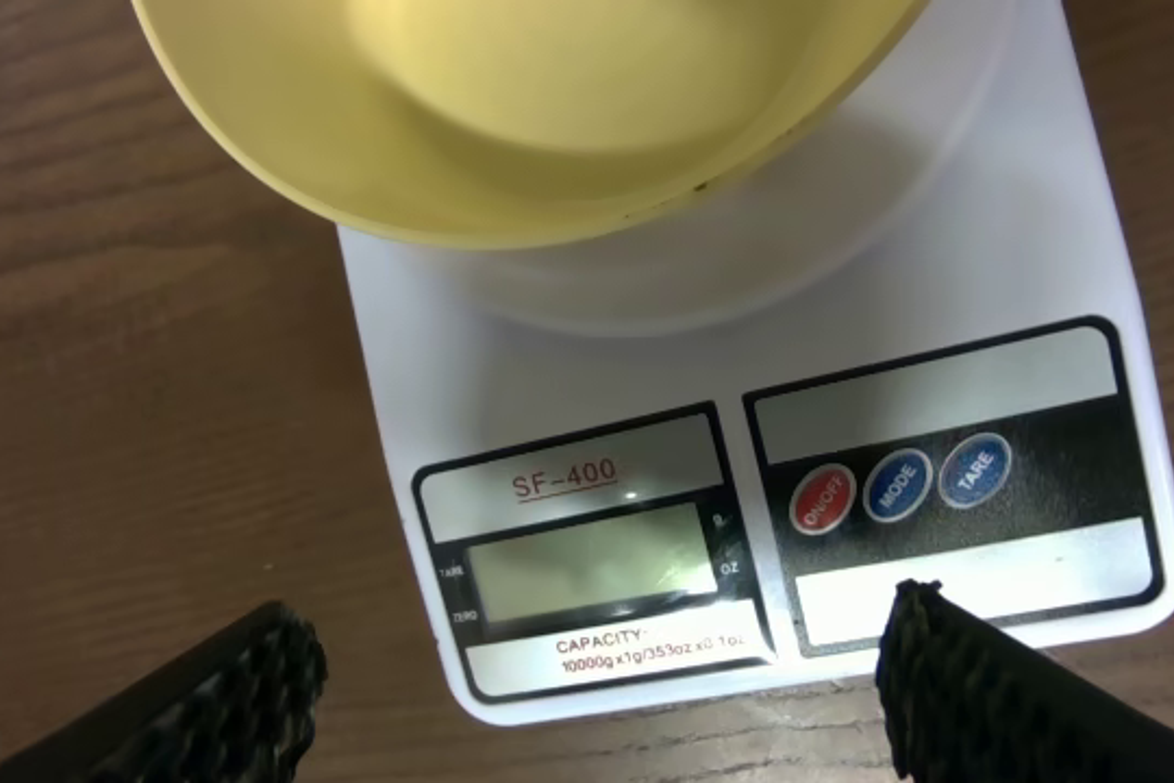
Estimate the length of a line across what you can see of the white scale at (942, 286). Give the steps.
Real span ≈ 15.2 cm
Edges: (385, 456), (1137, 295)
Span in the image = √((1137 − 385)² + (456 − 295)²) = 769 px
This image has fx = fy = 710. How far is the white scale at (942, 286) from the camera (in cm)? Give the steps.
Distance from the camera = focal length × real span / span in the image = 710 × 15.2 / 769 = 14.0 cm
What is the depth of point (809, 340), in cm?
13.8
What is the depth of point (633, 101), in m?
0.127
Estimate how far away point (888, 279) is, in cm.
13.5
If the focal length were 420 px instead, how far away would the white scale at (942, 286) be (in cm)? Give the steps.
Distance from the camera = focal length × real span / span in the image = 420 × 15.2 / 769 = 8.3 cm
